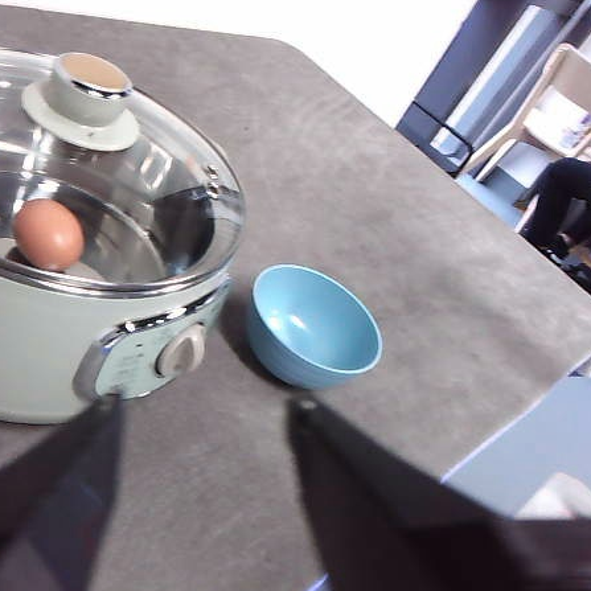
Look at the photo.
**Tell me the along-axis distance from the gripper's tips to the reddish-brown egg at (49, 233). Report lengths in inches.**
10.3 inches.

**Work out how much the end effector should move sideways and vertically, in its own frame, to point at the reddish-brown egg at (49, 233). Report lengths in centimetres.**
Left 10.2 centimetres, down 3.3 centimetres.

